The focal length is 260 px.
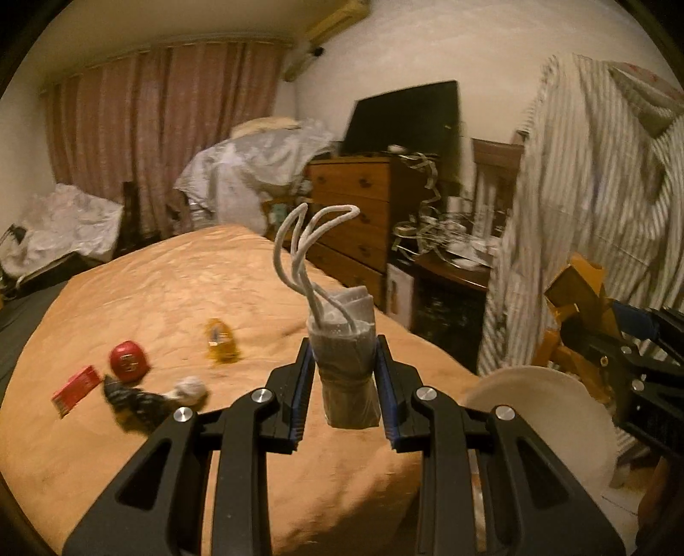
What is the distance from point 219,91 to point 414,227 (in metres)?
2.450

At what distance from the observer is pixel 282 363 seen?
39.9cm

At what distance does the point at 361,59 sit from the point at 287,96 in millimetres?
1218

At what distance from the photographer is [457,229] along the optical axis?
3.664ft

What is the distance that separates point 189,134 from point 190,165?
0.387 metres

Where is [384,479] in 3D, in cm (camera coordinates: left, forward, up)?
(-4.5, 23.8, -22.7)

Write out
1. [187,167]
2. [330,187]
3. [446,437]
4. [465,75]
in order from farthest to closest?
[187,167], [330,187], [465,75], [446,437]

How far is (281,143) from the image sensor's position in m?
1.954

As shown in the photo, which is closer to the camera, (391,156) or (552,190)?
(552,190)

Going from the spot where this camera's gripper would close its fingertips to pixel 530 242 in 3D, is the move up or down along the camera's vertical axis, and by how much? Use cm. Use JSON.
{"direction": "up", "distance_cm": 15.4}

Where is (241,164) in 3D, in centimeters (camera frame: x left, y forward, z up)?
(80.9, 177.9, 91.5)

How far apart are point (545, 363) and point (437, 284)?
70.1 cm

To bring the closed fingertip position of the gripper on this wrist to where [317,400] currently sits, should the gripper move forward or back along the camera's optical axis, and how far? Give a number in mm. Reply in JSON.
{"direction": "forward", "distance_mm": 198}

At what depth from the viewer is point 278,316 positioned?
1.707 ft

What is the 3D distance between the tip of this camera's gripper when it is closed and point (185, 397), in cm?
32.1

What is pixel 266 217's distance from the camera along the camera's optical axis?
6.636 ft

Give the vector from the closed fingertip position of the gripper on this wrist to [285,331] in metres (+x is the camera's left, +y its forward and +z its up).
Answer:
(0.111, 0.342, -0.056)

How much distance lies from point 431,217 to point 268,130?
179.7 cm

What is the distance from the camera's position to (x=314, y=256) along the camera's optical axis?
2.007 meters

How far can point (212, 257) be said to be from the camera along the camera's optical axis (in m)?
0.885

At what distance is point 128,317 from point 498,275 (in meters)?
1.136

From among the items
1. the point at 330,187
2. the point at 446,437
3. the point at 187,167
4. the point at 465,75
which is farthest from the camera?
the point at 187,167

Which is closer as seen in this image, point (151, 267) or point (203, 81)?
point (151, 267)

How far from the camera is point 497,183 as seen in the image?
1059 mm

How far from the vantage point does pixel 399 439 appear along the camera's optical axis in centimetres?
6.0

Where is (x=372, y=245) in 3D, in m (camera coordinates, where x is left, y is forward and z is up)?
(-0.146, 1.423, 0.200)

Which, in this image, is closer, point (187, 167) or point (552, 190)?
point (552, 190)
